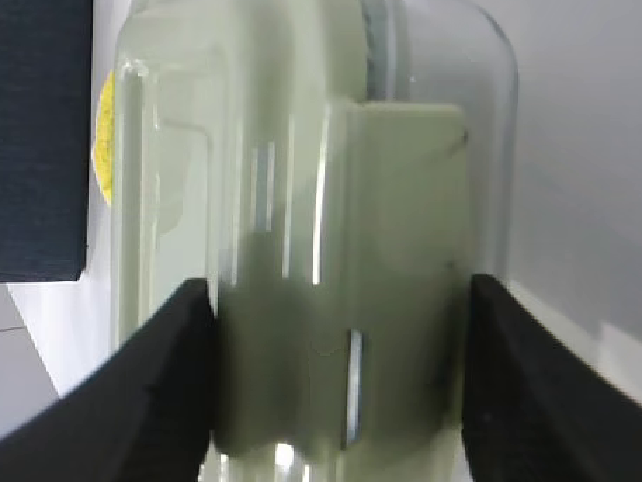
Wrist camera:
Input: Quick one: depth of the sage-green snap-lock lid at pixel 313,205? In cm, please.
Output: The sage-green snap-lock lid at pixel 313,205 has a depth from the camera of 9.6 cm.
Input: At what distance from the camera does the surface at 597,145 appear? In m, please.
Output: The z-distance from the camera to the surface at 597,145 is 0.125 m.
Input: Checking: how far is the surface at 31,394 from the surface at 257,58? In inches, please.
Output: The surface at 31,394 and the surface at 257,58 sit about 50.6 in from each other.
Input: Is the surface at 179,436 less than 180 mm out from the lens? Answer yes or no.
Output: Yes
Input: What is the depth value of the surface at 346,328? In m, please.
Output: The surface at 346,328 sits 0.099 m from the camera.
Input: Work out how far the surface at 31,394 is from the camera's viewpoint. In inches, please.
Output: The camera sees the surface at 31,394 at a depth of 49.3 in.
